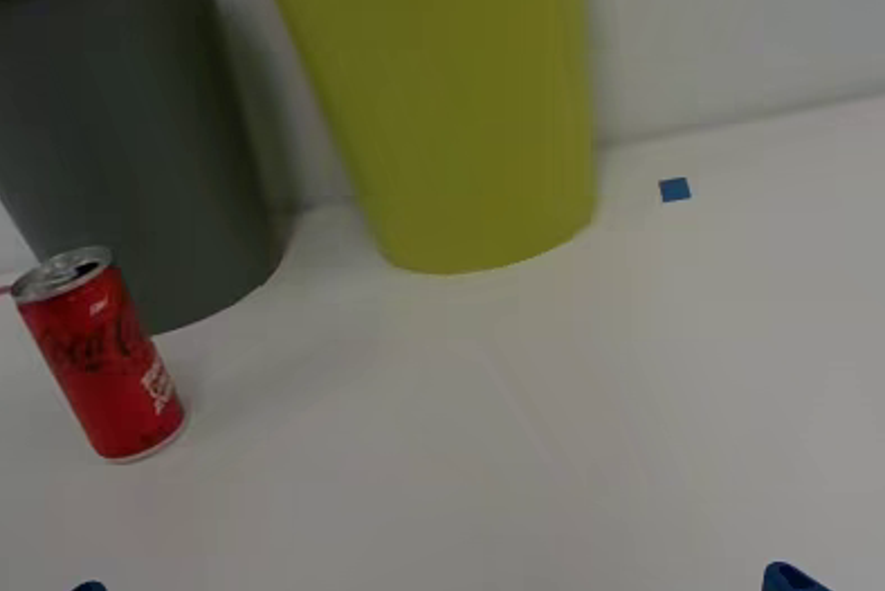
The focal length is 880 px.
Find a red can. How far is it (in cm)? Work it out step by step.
Location: (81, 320)
Edge pixels: (52, 258), (150, 453)
Size in the image = sqrt((150 - 52)^2 + (453 - 258)^2) = 218 px
Physical size ≈ 11.3 cm
Depth = focal length * physical size / size in the image = 880 * 11.3 / 218 = 45.6 cm
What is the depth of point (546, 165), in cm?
53.6
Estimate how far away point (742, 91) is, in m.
0.664
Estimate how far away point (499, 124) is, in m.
0.510
